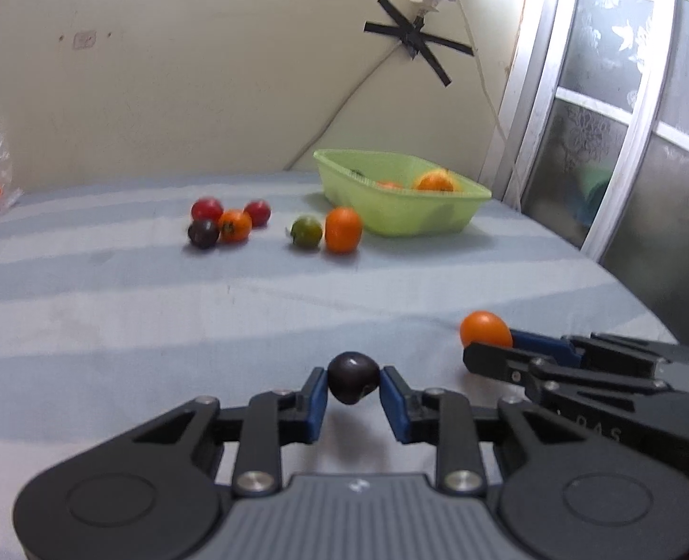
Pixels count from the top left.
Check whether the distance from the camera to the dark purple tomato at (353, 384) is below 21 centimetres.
Yep

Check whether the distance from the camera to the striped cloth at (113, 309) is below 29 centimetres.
Yep

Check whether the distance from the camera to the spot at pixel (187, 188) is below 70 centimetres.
Yep

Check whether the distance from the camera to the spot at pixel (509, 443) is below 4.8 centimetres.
Nope

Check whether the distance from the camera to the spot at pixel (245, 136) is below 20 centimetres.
Nope

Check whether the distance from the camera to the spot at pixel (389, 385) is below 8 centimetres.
Nope

